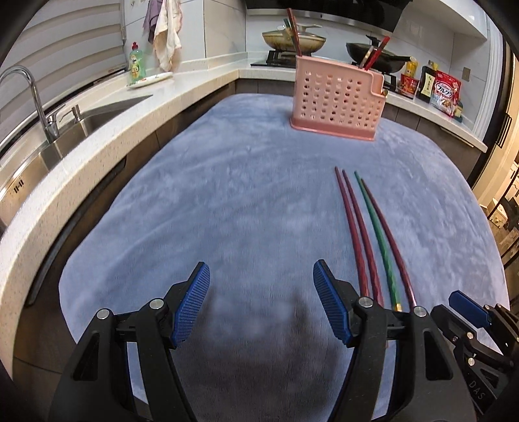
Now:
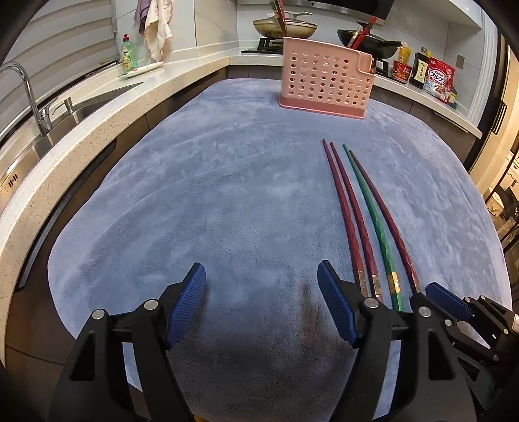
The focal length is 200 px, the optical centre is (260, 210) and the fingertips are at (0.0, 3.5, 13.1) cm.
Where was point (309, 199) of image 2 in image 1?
[322, 232]
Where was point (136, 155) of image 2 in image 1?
[147, 177]
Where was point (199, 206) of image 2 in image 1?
[215, 239]
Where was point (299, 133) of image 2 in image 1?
[312, 160]
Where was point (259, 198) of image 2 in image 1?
[274, 232]
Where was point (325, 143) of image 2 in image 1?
[338, 171]
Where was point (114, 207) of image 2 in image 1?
[127, 233]
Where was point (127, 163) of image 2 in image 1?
[138, 185]
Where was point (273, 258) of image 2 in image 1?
[287, 294]
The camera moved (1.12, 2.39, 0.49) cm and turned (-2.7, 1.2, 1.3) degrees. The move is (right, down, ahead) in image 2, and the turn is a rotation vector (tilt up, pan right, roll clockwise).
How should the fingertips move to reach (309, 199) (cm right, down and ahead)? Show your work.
In image 1: (322, 232)
Lens distortion: too large to triangulate
Depth ≈ 19.7 cm
Right of the camera ≈ 5.0 cm
Down from the camera ≈ -1.2 cm
From the fingertips = (right, down, depth) − fingertips = (5.0, -1.2, 19.7) − (0.0, 3.5, 13.1) = (5.0, -4.7, 6.6) cm
Between the fingers? no
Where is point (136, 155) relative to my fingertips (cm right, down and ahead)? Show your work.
In image 1: (147, 177)
Lens distortion: too large to triangulate
Depth ≈ 24.3 cm
Right of the camera ≈ -18.1 cm
Down from the camera ≈ -8.0 cm
From the fingertips = (right, down, depth) − fingertips = (-18.1, -8.0, 24.3) − (0.0, 3.5, 13.1) = (-18.1, -11.5, 11.2) cm
Between the fingers? no
